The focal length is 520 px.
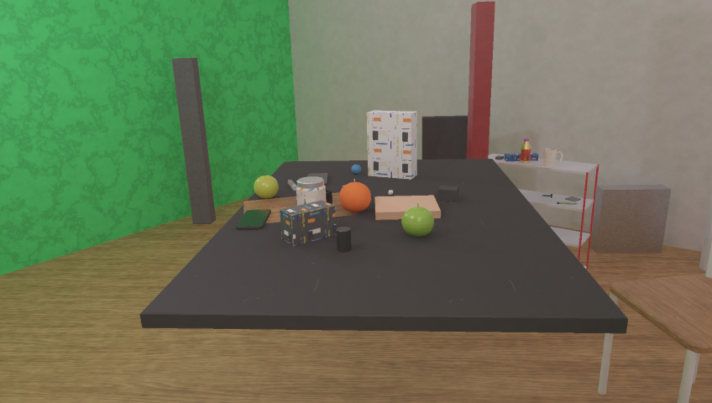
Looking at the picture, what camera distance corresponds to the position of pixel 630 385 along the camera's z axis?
80.69 inches

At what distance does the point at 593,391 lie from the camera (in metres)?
2.022

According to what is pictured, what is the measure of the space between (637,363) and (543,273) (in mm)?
1567

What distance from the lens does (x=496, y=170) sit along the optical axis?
5.830 feet

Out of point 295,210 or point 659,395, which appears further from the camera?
point 659,395

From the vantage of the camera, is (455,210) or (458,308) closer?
(458,308)

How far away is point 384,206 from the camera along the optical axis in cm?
134.7

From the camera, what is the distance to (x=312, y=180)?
1.299 meters

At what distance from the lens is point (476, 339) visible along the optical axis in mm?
2401

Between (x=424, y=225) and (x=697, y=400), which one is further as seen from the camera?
(x=697, y=400)

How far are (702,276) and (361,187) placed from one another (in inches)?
56.87

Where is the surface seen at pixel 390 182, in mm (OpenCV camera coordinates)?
(109, -61, 1658)

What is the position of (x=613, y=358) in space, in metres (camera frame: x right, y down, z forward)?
(1.109, 0.679, 2.224)

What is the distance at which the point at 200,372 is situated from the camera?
2222 mm

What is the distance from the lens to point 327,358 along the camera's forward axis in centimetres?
229.5

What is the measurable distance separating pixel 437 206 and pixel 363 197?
18.9 cm

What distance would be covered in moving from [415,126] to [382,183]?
0.216 meters
